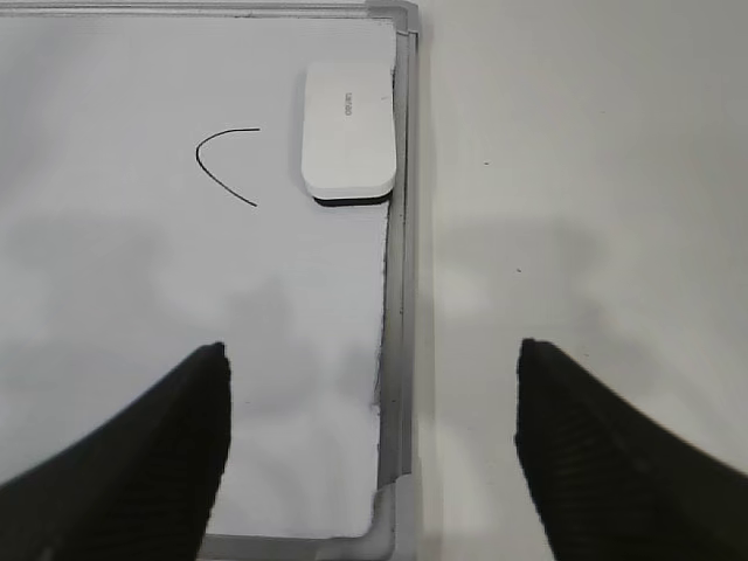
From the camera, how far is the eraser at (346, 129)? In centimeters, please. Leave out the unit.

40.7

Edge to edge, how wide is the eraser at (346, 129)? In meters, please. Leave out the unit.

0.065

